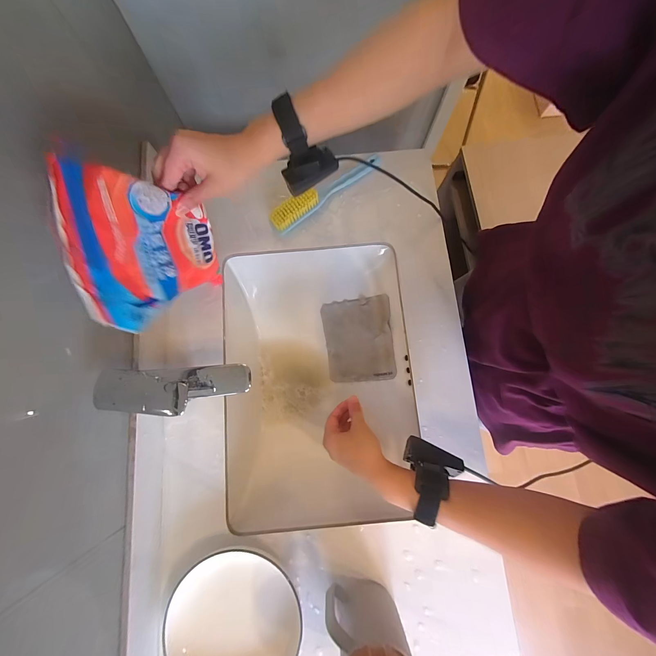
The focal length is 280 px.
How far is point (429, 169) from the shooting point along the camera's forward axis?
1.697ft

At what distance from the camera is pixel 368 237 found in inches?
19.75

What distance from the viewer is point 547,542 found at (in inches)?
10.01

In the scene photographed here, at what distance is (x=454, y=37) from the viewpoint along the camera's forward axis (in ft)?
0.834

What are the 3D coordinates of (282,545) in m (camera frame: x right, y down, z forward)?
(-0.065, 0.311, 0.406)

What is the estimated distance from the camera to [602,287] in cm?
24.2

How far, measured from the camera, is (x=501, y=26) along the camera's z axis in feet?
0.721

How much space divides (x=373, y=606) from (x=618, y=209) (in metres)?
0.491

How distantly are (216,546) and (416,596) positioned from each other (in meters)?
0.287

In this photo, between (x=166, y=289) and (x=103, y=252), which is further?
(x=166, y=289)

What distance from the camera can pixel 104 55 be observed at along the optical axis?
0.491 m

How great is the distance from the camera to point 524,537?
0.261 metres

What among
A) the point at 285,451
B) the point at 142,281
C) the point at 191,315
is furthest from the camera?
the point at 285,451

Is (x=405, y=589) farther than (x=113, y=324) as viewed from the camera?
Yes

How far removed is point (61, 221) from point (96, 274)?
5.3 cm

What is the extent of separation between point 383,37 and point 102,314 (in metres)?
0.379

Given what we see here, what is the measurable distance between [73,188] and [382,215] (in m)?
0.420

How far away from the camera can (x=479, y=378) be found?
18.82 inches

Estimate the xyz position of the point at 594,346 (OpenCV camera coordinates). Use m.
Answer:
(0.218, 0.015, 0.231)

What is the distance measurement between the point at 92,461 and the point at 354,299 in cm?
58.7

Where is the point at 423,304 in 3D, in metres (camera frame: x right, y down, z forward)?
(0.160, -0.039, 0.474)

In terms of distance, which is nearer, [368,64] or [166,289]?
[368,64]

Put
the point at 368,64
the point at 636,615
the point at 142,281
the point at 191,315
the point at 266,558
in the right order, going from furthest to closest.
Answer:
the point at 191,315 > the point at 266,558 > the point at 142,281 > the point at 368,64 > the point at 636,615
